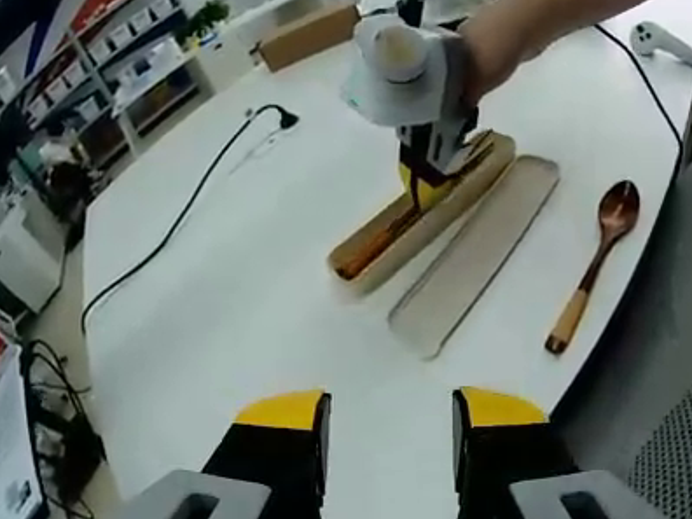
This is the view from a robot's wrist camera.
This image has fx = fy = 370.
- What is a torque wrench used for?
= It is used to tighten a bolt or nut to a set torque.
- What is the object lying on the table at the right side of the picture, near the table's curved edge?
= It is a brown spoon with a lighter-coloured handle.
- distance from the round white table located at (243, 271) to the flat beige lid located at (474, 254), in inches? Number only.
= 10.5
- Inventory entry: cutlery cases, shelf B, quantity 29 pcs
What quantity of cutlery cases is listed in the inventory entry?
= 29 pcs
- Please tell me the depth of the round white table located at (243, 271) as seen from the camera. Measure in inches. Number only.
= 17.2
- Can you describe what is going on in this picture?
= A hand-held gripper with yellow tips is reaching into a long, narrow open case on a white table. A spoon and the case's other half lie nearby, and a black cable rests on the table. Shelves and other clutter are visible in the background.
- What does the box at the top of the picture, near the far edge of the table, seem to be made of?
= It seems to be made of brown cardboard.
